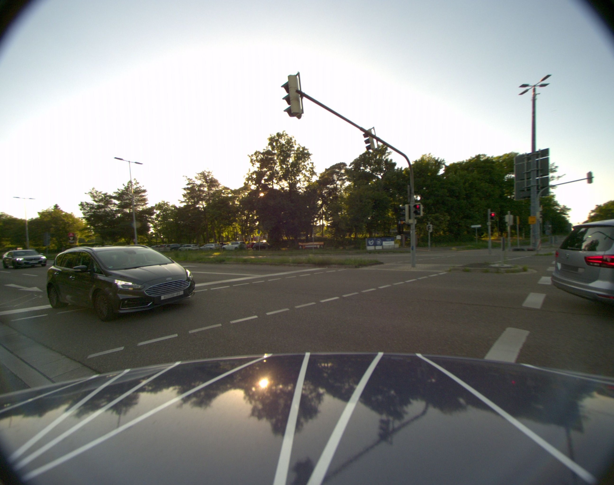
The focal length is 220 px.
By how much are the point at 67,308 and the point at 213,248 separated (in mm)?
38784

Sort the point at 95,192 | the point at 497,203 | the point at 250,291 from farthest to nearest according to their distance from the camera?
the point at 95,192 → the point at 497,203 → the point at 250,291

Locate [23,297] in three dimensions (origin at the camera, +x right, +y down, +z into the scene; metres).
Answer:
(-10.76, 1.98, 8.16)

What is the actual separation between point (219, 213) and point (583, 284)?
55.5 m

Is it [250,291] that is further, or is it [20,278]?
[20,278]

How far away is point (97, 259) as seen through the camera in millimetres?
5435

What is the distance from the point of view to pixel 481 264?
38.0ft

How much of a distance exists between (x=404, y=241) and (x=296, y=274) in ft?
110

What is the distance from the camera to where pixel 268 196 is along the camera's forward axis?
3080cm

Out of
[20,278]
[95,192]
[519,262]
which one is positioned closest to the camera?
[519,262]

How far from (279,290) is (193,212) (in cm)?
6009

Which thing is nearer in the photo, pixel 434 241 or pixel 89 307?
pixel 89 307

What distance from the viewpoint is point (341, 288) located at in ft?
23.6

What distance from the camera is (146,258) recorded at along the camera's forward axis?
5958 millimetres

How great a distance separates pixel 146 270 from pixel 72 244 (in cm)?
8757

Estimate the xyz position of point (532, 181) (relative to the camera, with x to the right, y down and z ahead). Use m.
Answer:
(19.80, -5.63, 19.05)

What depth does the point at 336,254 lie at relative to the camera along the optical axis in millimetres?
24417

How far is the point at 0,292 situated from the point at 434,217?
40216mm

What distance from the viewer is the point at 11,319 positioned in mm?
5583

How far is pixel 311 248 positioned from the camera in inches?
1270

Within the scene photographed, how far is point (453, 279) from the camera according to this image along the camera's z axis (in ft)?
26.3

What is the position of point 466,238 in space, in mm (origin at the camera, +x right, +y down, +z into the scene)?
(26700, -1107, 36315)

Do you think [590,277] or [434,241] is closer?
[590,277]
